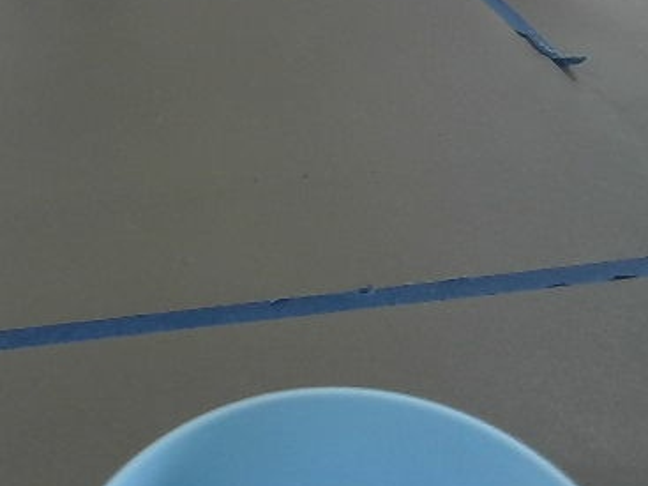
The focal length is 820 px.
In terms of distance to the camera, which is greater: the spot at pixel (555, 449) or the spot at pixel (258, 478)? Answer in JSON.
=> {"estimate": "spot at pixel (555, 449)"}
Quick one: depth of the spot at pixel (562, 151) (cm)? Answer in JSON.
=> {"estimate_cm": 36.5}
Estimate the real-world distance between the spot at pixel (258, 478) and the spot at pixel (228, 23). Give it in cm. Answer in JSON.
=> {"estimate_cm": 38.7}
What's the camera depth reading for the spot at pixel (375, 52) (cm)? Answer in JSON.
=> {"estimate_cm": 45.1}
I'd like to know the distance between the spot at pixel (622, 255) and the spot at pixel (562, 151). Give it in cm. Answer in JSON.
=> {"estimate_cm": 7.5}
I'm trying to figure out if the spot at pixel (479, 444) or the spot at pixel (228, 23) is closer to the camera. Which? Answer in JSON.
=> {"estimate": "spot at pixel (479, 444)"}
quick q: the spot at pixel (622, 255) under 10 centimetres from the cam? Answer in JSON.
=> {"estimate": false}
